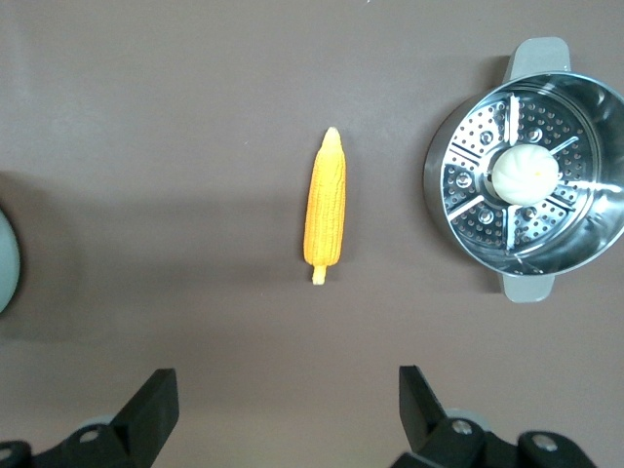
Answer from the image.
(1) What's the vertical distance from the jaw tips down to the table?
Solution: 37.0 cm
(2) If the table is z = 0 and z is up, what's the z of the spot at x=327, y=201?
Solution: 3.9 cm
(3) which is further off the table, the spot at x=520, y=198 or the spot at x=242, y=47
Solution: the spot at x=520, y=198
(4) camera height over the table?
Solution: 51.7 cm
